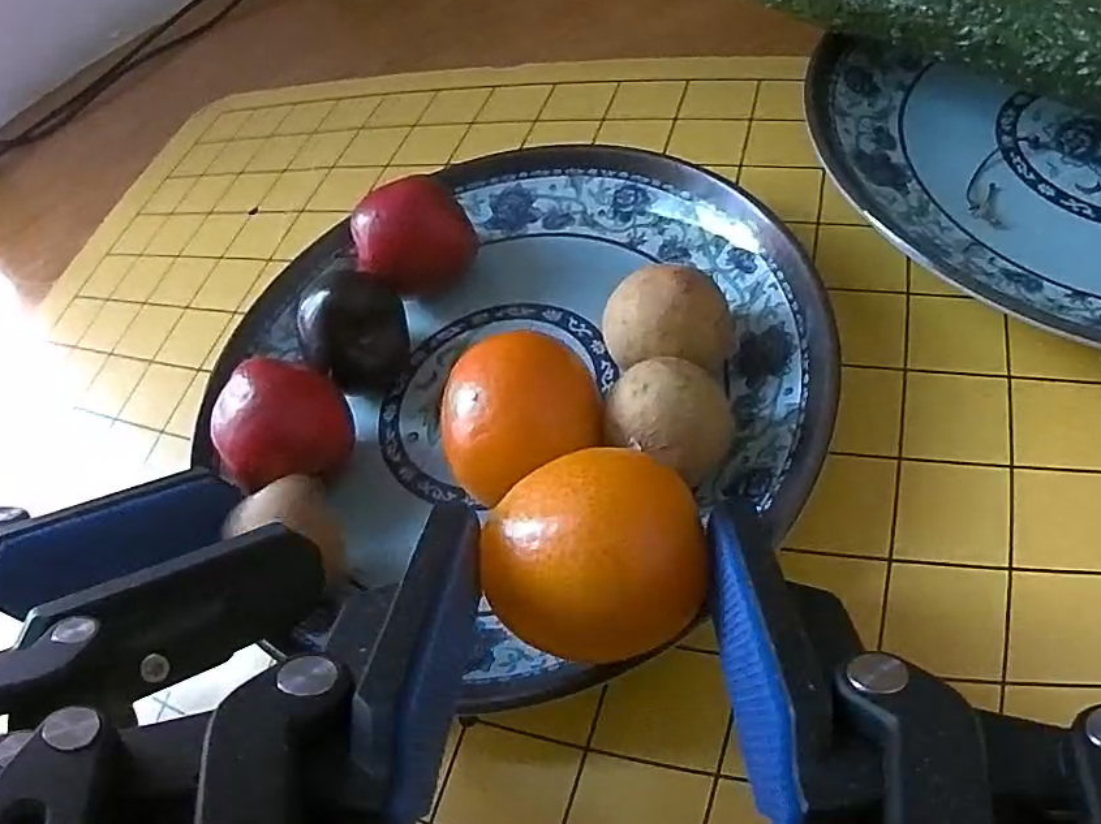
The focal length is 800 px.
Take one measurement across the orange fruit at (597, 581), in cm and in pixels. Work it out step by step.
Actual size: about 3.2 cm
Opposite edges: (566, 454), (618, 662)
Apparent size = sqrt((618 - 566)^2 + (662 - 454)^2) = 214 px
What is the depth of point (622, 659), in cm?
11.3
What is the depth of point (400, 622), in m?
0.088
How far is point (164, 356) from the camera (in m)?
0.222
